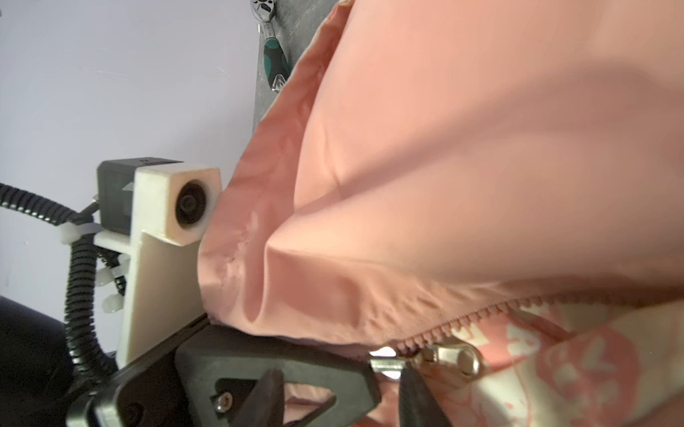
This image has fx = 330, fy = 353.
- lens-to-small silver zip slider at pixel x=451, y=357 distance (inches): 4.3
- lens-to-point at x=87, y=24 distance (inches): 16.4
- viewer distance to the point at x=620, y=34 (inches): 3.0
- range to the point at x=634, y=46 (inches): 2.9
